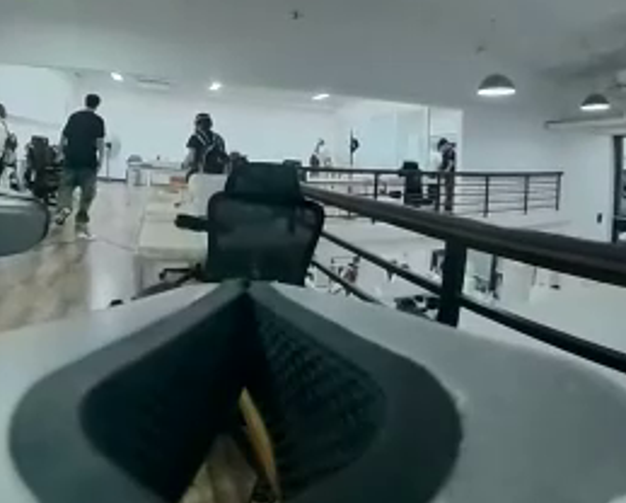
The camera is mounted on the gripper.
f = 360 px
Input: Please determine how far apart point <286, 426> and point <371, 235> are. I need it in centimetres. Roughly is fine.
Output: About 549 centimetres, straight-line.
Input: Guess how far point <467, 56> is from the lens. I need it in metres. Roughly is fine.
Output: Estimated at 4.76 metres.
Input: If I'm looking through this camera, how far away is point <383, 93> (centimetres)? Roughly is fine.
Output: That's 466 centimetres.
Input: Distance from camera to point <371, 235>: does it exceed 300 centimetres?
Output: Yes
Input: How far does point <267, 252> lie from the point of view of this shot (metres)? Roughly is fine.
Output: Looks like 1.54 metres.
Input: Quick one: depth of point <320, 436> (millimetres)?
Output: I'd estimate 93 millimetres.
